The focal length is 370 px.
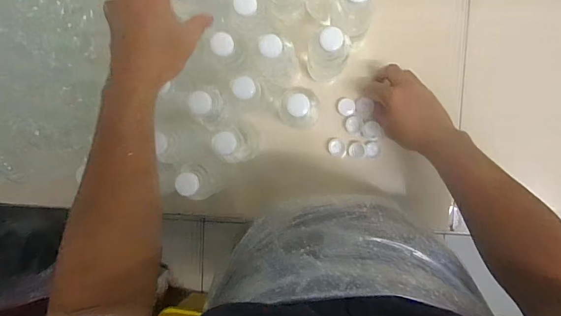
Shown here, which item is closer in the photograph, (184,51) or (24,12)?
(184,51)

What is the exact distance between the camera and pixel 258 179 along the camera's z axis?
0.642 metres

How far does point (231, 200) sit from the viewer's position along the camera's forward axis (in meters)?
0.630

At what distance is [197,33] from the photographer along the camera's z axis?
0.403 metres

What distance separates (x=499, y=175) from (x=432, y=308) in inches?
8.83

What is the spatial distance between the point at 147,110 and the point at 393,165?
505 millimetres

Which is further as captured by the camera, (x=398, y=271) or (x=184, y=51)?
(x=184, y=51)

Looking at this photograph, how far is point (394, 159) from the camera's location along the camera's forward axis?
2.368 ft

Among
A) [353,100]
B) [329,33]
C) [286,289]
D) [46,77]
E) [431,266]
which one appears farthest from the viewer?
[353,100]

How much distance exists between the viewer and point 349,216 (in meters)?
0.383

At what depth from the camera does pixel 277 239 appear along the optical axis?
372mm

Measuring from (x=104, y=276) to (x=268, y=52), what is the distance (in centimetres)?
29.1

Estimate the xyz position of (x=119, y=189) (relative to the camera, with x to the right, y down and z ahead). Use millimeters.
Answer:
(-156, 31, 360)

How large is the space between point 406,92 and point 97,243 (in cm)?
42.1

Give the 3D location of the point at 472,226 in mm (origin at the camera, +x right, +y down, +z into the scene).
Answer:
(236, 84, 457)

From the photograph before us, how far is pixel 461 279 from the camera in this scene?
0.358m

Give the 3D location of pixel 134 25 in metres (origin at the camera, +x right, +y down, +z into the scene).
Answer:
(-0.141, -0.127, 0.358)

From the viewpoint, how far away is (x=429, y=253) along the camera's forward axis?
1.164 feet

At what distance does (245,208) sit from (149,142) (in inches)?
11.59

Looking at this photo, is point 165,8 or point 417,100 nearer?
point 165,8

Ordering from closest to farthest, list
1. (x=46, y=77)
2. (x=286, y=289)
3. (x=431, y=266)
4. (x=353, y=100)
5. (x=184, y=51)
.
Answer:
(x=286, y=289), (x=431, y=266), (x=184, y=51), (x=46, y=77), (x=353, y=100)

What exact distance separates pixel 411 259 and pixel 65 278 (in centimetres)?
31.3

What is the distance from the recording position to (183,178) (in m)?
0.452
